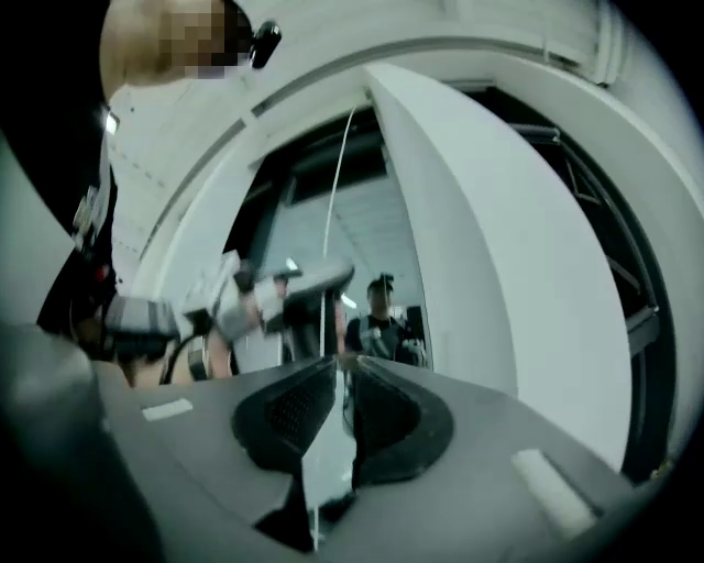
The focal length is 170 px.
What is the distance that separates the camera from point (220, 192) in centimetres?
61.8

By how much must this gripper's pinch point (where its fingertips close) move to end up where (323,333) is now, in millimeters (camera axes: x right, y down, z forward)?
(-19, 3, 51)

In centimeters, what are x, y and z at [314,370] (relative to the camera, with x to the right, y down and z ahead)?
(-1.9, 4.8, 7.8)

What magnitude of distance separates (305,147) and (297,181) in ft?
0.887

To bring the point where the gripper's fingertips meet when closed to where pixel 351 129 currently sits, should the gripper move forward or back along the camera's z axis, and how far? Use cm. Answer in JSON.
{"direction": "forward", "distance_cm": 79.6}

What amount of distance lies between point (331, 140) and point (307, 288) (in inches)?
50.60

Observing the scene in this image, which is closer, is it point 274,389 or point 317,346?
point 274,389

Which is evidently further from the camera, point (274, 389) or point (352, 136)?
point (352, 136)

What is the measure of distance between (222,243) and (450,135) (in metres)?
0.840

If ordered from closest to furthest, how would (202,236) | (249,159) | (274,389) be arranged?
(274,389)
(202,236)
(249,159)

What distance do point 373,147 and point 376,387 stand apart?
136.0 centimetres

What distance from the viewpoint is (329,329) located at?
0.162 m

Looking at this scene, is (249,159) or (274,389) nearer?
(274,389)

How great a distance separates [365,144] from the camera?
98.8 cm

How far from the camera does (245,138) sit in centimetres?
74.2

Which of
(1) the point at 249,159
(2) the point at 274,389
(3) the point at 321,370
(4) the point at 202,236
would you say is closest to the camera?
(2) the point at 274,389

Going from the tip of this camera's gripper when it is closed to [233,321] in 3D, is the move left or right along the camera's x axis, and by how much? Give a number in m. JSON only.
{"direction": "left", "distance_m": 0.087}

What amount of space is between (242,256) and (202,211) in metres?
0.451

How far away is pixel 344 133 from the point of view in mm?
926

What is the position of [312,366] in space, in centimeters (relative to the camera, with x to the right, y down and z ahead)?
(-1.9, 4.7, 7.9)

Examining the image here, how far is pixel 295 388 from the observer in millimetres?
63

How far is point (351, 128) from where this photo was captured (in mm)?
897

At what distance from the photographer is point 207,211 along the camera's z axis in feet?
1.829

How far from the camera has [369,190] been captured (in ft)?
5.868

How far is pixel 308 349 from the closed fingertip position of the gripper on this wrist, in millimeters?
60

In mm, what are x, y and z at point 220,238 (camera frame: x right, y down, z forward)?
(-575, -173, 620)

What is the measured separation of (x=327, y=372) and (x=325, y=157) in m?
1.392
